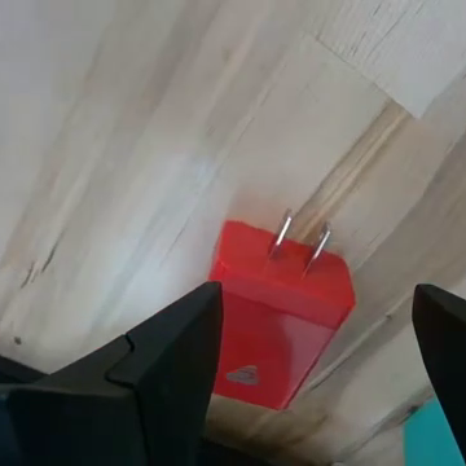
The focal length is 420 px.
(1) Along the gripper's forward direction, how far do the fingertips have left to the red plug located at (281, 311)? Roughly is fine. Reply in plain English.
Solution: The remaining forward travel before the fingers are even with the red plug located at (281, 311) is 2 cm.
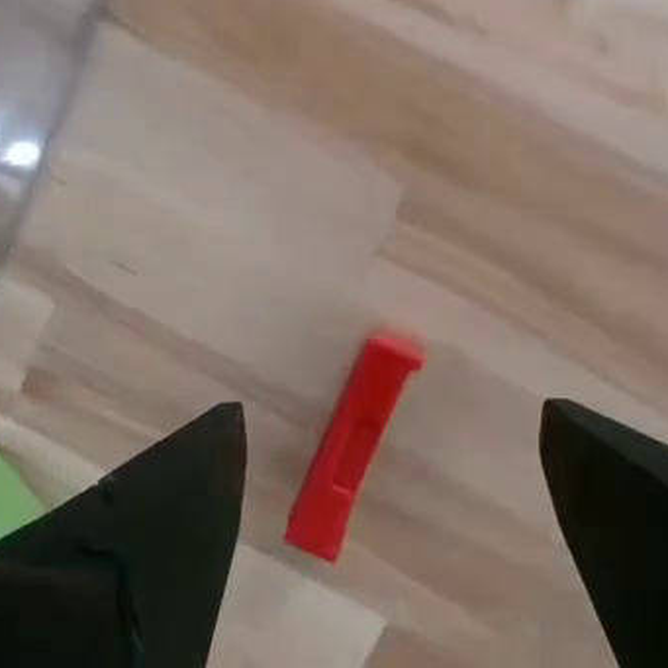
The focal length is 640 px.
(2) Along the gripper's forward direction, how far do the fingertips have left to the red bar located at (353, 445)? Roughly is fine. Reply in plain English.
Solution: The remaining forward travel before the fingers are even with the red bar located at (353, 445) is 5 cm.
